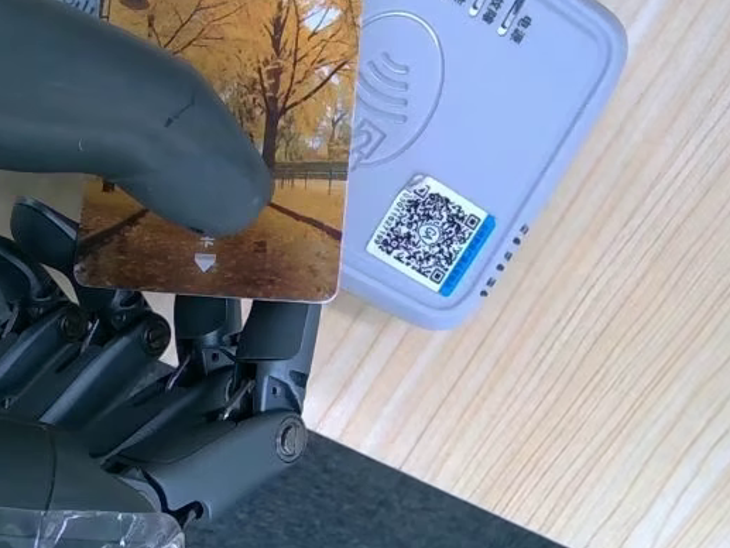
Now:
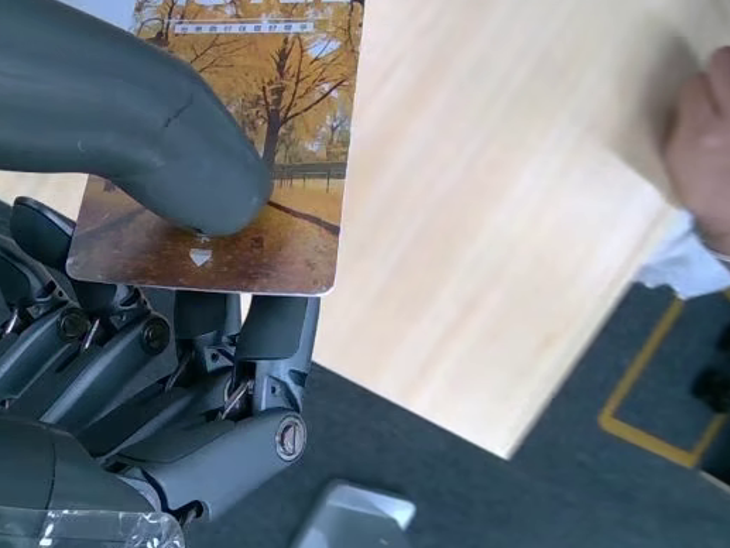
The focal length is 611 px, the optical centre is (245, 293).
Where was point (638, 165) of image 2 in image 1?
out of view
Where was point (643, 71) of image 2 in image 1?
out of view
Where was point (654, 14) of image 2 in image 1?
out of view
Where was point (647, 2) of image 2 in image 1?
out of view
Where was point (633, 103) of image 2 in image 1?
out of view
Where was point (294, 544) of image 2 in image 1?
out of view
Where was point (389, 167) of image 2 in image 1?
out of view
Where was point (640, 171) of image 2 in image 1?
out of view
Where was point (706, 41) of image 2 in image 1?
out of view
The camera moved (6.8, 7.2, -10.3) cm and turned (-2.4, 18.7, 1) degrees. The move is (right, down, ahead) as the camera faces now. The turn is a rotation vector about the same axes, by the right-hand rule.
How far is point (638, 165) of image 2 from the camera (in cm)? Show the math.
Match in image 1: out of view, so can't triangulate
Estimated depth ≈ 43.2 cm
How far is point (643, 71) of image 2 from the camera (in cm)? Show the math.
Match in image 1: out of view, so can't triangulate
Estimated depth ≈ 40.5 cm
